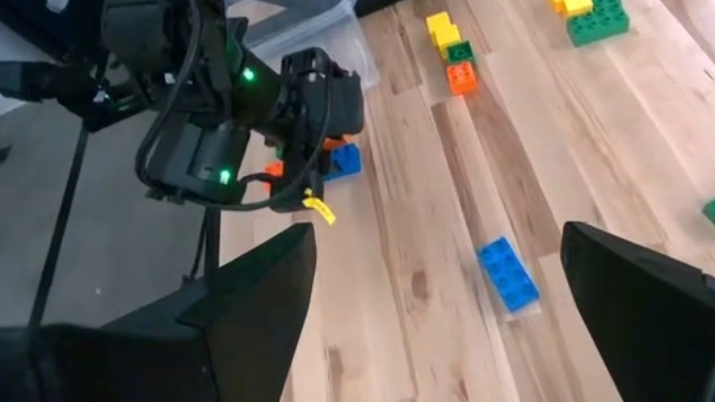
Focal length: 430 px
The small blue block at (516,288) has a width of 3.2 centimeters.
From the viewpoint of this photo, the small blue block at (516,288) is 39.9 centimeters away.
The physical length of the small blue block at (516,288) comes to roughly 6.4 centimeters.
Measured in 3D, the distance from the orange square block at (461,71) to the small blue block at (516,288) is 27.6 centimeters.
